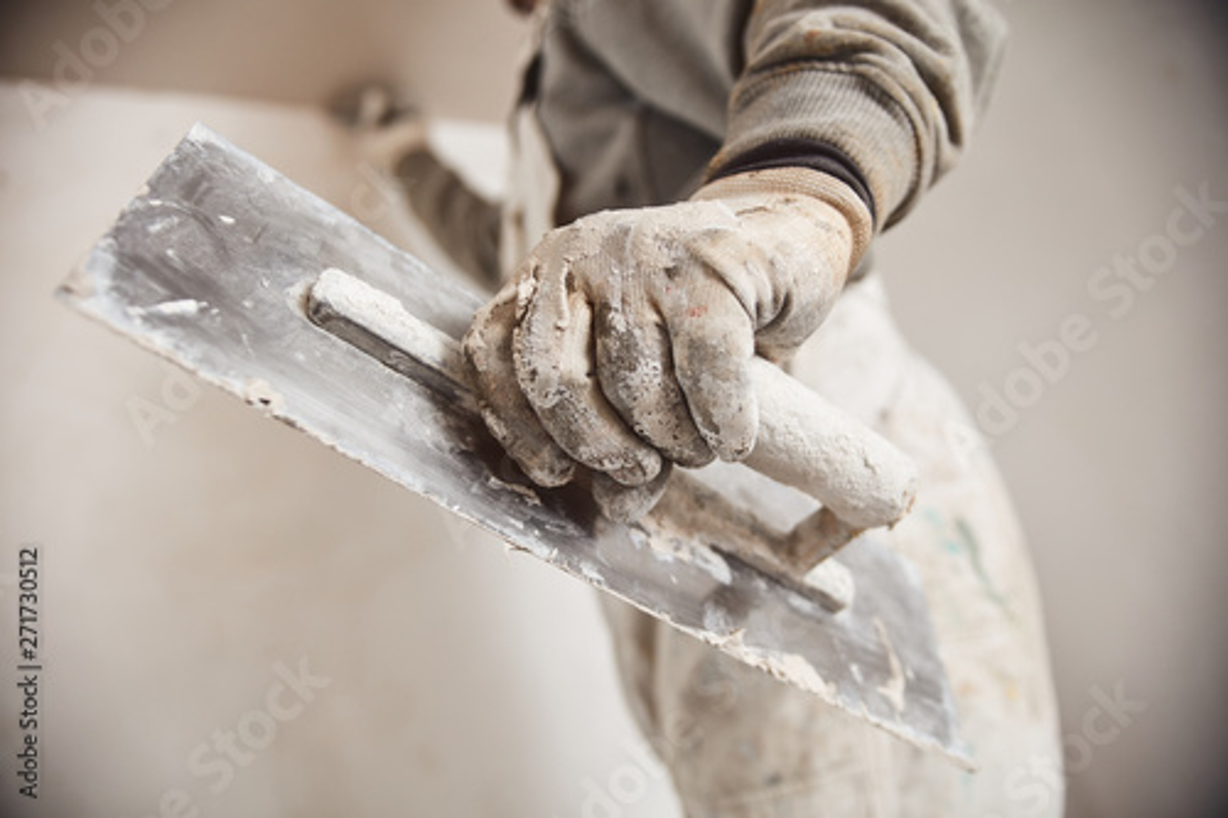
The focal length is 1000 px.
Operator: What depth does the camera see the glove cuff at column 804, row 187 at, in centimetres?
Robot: 34.6
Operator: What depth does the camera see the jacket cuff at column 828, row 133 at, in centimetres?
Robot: 36.0
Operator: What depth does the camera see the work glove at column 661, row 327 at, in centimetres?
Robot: 29.6
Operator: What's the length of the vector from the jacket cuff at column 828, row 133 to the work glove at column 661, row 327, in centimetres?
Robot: 11.7
